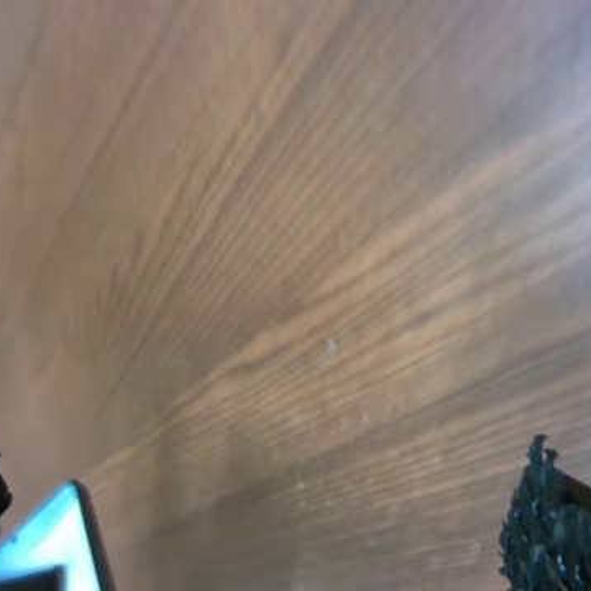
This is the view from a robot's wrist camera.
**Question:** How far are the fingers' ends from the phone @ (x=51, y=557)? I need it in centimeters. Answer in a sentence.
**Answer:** The gap is 16.5 centimeters.

